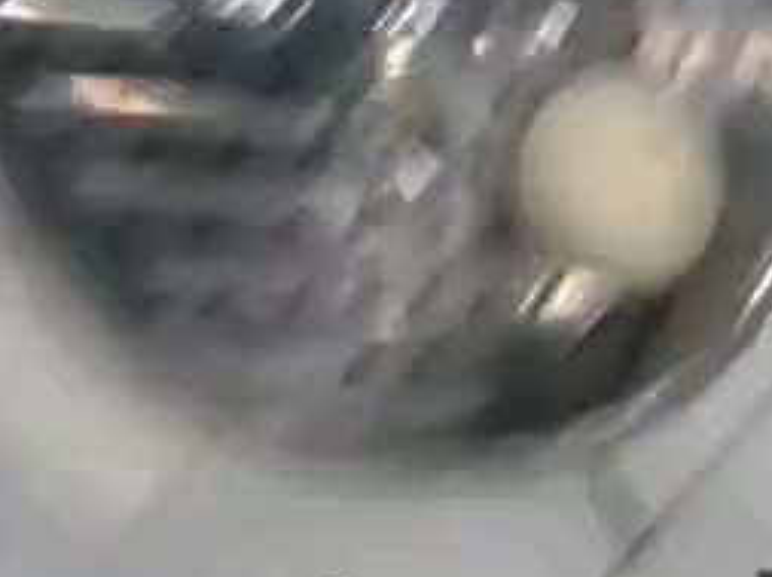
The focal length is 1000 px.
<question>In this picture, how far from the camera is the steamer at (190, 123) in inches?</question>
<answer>11.7 inches</answer>
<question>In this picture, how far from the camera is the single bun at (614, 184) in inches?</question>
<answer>12.9 inches</answer>
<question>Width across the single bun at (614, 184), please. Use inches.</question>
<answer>2.9 inches</answer>
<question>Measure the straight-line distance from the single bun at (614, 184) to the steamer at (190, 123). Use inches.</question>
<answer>5.3 inches</answer>
